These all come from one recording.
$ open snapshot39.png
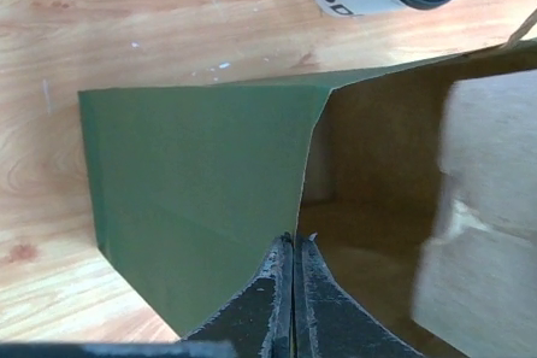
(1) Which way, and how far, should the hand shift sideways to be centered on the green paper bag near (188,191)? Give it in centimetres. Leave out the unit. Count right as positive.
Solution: -4.2
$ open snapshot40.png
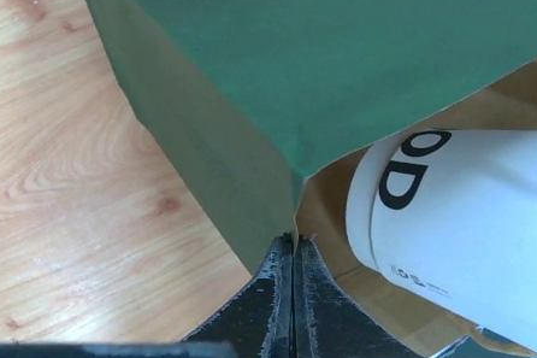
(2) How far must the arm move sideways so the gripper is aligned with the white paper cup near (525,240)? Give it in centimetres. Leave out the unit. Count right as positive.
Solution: +6.7
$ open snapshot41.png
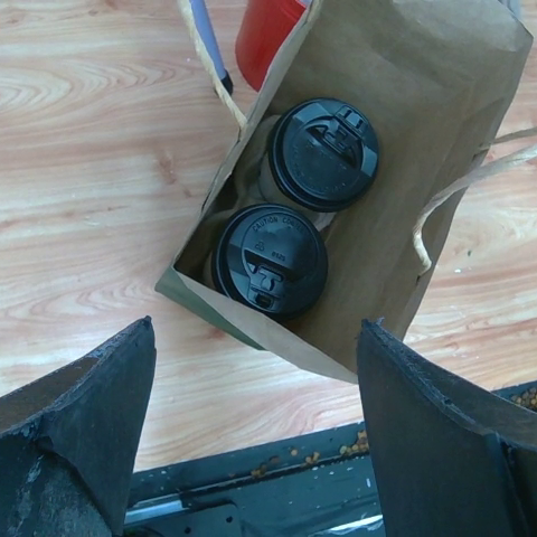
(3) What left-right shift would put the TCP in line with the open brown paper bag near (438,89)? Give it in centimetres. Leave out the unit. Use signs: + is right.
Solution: +12.0
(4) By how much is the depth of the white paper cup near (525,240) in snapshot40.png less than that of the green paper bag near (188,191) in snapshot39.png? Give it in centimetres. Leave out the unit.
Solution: 5.4
